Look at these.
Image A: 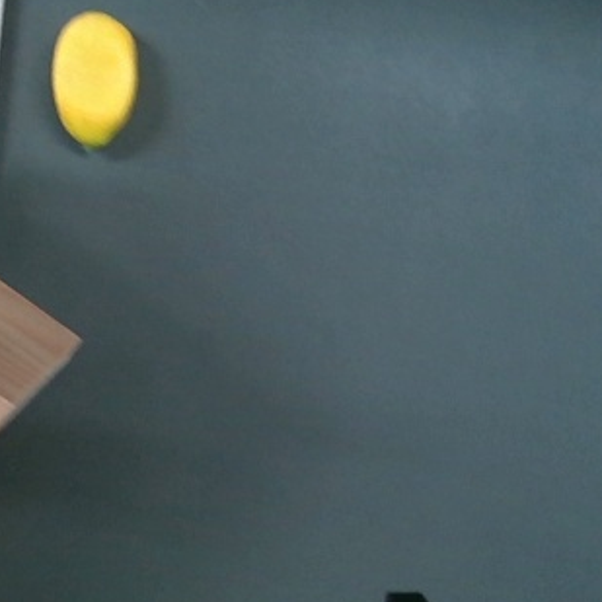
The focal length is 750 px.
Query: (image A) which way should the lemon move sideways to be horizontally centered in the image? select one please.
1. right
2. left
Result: 1.
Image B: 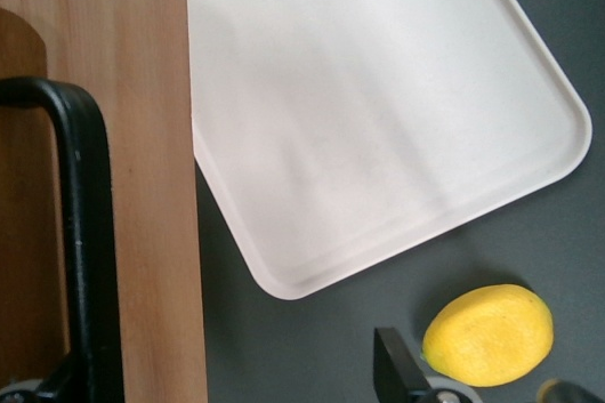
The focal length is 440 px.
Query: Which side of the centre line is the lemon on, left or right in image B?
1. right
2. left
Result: 1.
